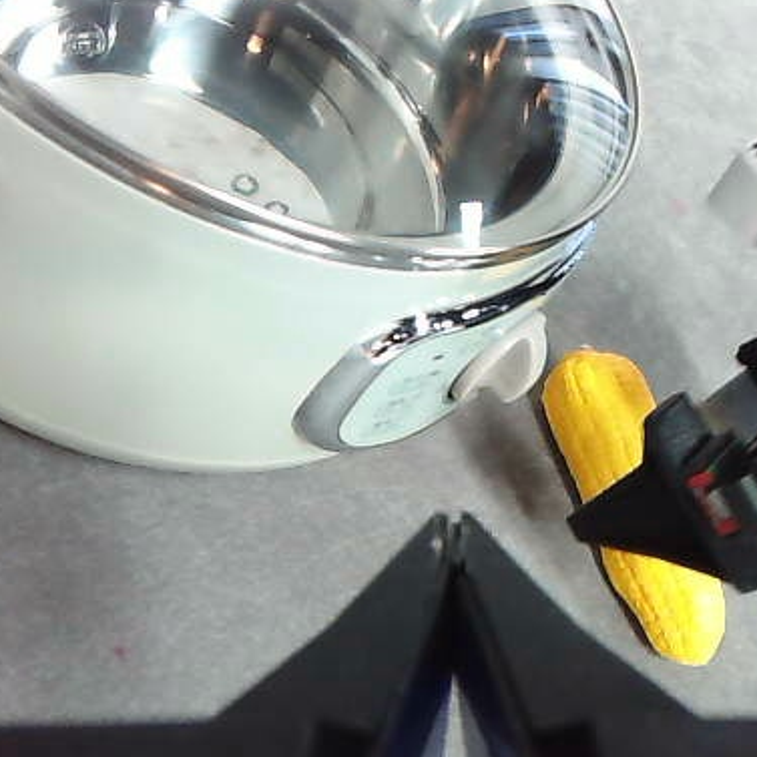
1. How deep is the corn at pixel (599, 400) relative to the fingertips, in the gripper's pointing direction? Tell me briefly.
About 9 inches along the axis.
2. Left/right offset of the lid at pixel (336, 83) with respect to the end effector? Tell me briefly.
Around 2 inches left.
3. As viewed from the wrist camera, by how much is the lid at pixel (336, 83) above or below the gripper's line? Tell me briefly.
Roughly 2 inches up.
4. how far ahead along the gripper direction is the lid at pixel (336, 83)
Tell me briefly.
Approximately 11 inches.
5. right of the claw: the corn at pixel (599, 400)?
yep
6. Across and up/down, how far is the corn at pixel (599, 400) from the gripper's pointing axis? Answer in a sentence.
It's 2 inches right and 3 inches down.
